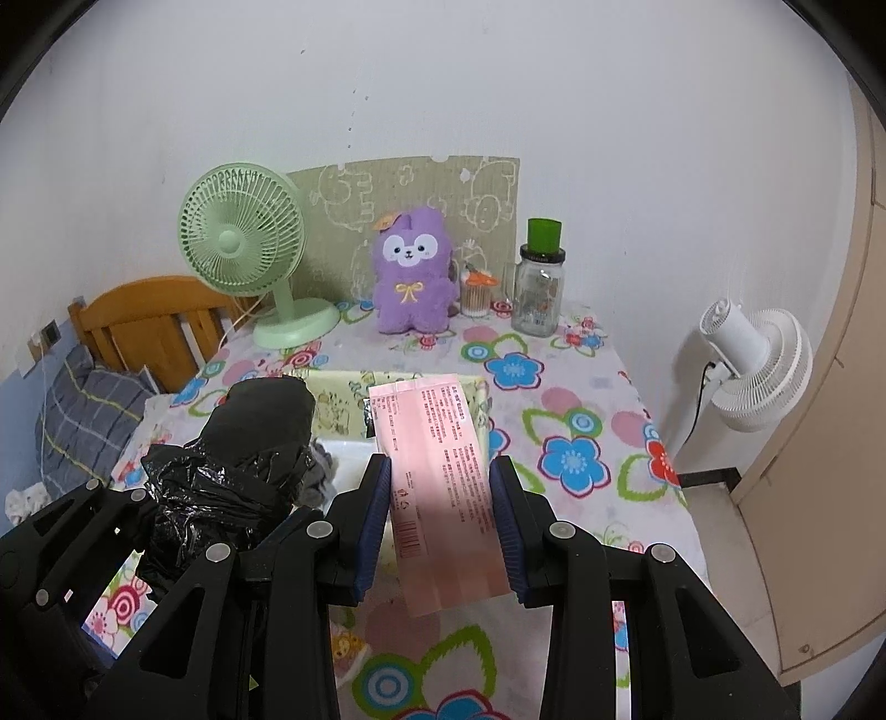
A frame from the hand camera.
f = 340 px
Operator: Measuring in pixels up from the bottom edge of the photo, is the purple plush toy at a greater height than the pink packet at (450, 563)?
A. yes B. no
Robot: A.
Operator: Compared with the purple plush toy, does the pink packet at (450, 563) need the focus ring turned more toward minimum focus?
A. yes B. no
Robot: A.
